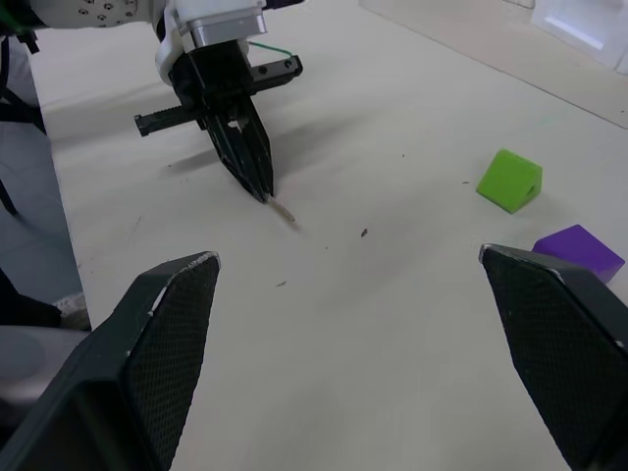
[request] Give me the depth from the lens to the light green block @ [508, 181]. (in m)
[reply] 0.244 metres.
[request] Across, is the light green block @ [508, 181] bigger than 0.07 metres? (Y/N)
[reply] N.
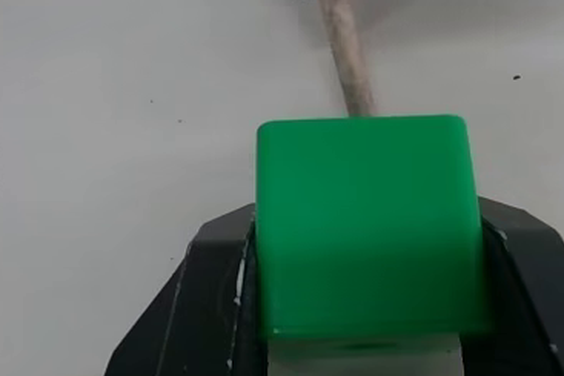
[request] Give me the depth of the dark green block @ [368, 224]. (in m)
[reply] 0.074 metres.
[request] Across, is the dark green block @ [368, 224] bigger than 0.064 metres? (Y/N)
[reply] N.
